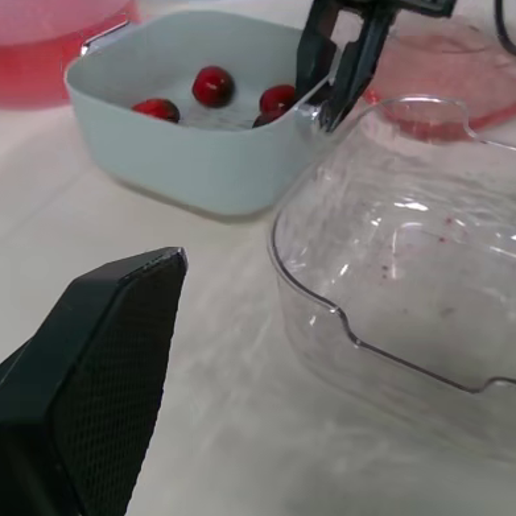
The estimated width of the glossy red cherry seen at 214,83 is 2.9 cm.
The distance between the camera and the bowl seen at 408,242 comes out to 30.2 cm.
